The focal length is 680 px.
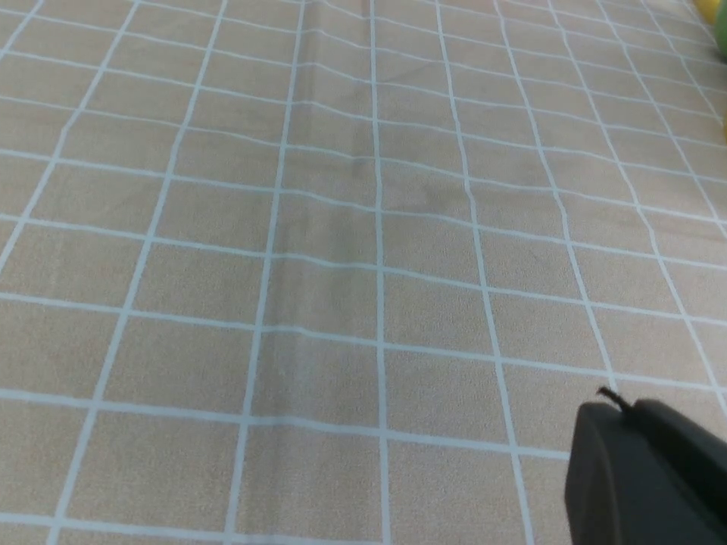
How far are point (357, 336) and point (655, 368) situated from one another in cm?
12.9

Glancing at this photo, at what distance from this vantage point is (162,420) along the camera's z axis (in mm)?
220

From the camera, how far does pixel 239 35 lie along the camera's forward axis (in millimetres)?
408

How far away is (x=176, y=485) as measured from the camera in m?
0.206

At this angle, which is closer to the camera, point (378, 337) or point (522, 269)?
point (378, 337)

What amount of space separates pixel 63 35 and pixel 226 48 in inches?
3.36

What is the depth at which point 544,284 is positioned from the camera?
313 millimetres

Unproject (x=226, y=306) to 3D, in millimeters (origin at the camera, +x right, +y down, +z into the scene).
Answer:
(-52, 13, 259)

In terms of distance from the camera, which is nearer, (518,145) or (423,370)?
(423,370)

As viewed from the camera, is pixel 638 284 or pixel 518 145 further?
pixel 518 145

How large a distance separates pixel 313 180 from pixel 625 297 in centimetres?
15.5

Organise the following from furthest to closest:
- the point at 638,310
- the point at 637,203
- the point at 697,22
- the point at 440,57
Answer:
the point at 697,22, the point at 440,57, the point at 637,203, the point at 638,310

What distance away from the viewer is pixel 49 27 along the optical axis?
0.365 m

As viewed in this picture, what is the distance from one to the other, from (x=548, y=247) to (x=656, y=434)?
9.33 inches

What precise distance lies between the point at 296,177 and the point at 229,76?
89 millimetres

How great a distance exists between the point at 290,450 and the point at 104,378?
0.066 m

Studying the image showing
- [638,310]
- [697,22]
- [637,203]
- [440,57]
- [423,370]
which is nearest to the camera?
[423,370]

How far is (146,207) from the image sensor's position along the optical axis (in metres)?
0.287

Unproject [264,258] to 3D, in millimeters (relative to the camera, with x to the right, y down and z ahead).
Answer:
(-41, -6, 282)

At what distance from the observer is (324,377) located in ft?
0.810

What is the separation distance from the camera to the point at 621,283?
12.82 inches

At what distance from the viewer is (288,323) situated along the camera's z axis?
0.261m

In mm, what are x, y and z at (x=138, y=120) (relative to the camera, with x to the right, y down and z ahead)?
(-108, -73, 328)
